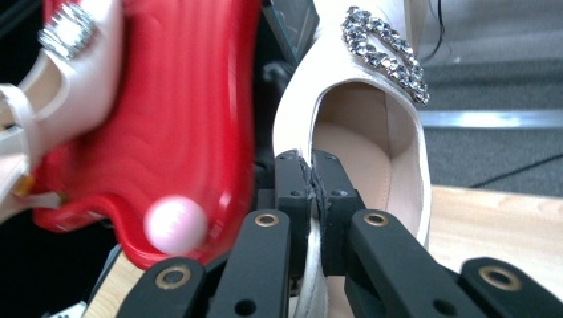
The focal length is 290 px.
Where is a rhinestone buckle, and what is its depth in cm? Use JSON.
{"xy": [65, 35], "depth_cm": 22.2}
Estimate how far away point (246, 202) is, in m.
0.18
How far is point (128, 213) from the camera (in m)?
0.23
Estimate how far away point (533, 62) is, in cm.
122.5
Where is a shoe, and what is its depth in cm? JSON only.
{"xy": [57, 105], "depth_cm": 21.9}
